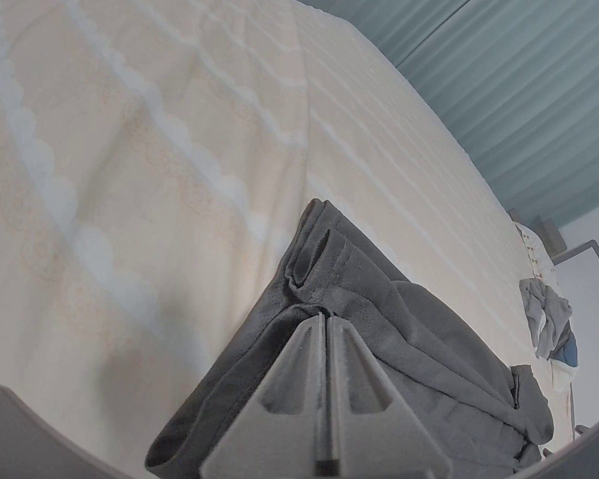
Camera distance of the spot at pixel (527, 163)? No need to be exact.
104 cm
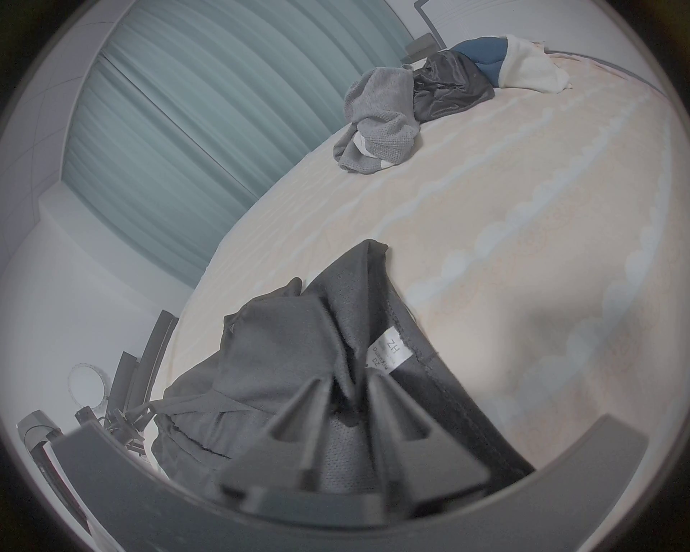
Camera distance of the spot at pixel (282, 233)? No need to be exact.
33 cm
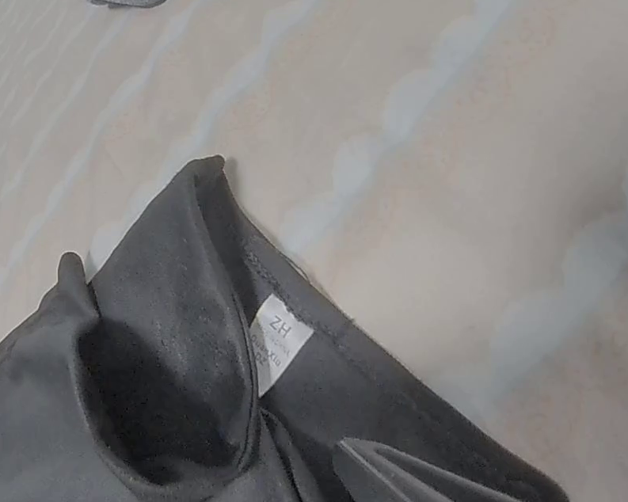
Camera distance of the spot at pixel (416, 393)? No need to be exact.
12 cm
